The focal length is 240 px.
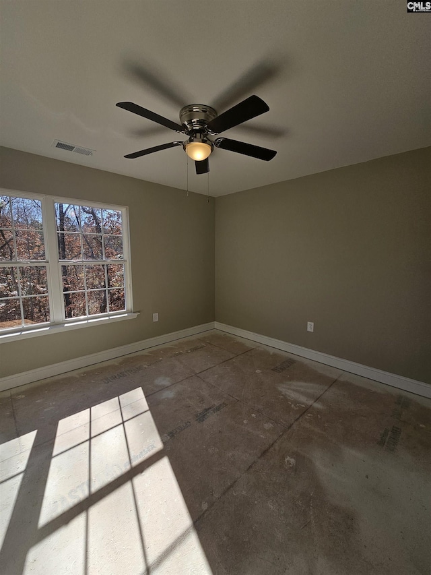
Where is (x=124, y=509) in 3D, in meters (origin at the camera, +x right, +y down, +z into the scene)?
(-0.51, 1.24, 1.33)

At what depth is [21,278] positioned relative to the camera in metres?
2.56

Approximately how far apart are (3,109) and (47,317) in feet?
6.52

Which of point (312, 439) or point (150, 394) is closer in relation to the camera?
point (312, 439)

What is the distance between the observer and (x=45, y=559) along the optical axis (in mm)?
1108

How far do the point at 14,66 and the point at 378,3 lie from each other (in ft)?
6.19

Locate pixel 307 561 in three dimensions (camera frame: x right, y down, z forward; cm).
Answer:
(43, 128, 111)

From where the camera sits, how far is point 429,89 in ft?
4.97

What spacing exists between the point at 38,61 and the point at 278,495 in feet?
9.39

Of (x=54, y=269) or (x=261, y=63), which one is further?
(x=54, y=269)

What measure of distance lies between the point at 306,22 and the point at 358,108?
84 cm

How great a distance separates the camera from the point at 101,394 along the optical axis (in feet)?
7.99

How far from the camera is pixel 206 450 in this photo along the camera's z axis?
1.74m

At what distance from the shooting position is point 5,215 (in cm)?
243

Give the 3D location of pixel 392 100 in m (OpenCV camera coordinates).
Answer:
(1.21, -1.28, 1.62)

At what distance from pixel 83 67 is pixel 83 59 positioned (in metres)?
0.06

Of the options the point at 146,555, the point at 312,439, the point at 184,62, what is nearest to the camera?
the point at 146,555

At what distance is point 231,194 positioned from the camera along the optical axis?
4.07 meters

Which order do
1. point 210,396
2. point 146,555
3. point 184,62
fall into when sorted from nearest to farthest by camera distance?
1. point 146,555
2. point 184,62
3. point 210,396

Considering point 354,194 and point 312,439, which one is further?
point 354,194

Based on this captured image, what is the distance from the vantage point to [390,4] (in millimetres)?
1028

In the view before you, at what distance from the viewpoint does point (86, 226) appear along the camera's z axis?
2.97 m

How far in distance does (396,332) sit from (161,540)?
2740 millimetres
